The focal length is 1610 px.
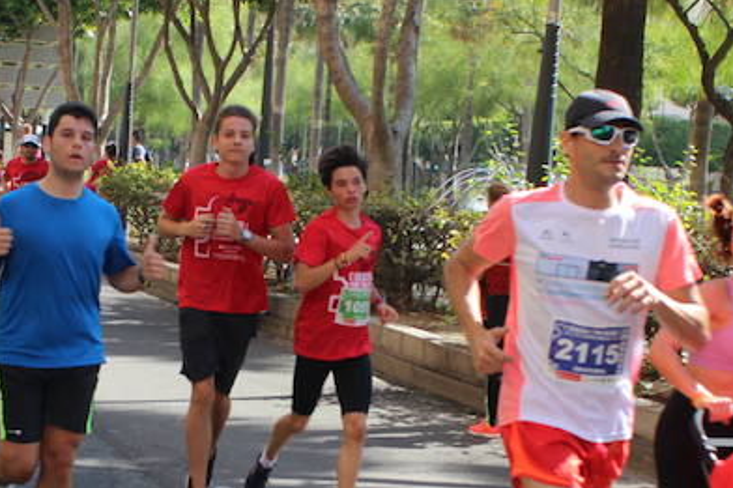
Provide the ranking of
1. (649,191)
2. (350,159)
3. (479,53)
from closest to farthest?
1. (350,159)
2. (649,191)
3. (479,53)

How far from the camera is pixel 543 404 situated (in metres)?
4.45

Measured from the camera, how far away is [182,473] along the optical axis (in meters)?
8.61

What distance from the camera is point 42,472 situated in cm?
601

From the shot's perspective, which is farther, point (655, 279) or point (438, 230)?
point (438, 230)

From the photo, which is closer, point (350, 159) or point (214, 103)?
point (350, 159)

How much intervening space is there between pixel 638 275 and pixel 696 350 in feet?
2.54

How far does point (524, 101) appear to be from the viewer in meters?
65.3

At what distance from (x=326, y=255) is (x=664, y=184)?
5.34m

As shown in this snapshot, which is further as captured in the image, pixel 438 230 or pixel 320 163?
pixel 438 230

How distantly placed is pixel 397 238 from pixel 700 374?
10.3m

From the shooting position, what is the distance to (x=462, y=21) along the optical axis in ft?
206

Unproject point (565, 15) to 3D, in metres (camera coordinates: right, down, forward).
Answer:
(6.10, -6.99, 50.72)

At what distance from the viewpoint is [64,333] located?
232 inches

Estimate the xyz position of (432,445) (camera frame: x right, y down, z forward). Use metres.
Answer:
(0.43, 1.30, 10.33)

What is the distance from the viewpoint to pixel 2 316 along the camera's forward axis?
5.94m

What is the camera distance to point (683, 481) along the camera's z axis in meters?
5.09

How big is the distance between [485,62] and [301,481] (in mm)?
55699

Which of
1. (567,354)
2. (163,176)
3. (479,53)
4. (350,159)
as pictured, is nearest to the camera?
(567,354)

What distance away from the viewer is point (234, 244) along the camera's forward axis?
746 cm

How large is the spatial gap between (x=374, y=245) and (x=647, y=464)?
3578 mm

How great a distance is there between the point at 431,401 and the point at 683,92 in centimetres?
3874

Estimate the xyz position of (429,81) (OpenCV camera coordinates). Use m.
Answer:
(2.52, -6.60, 66.57)
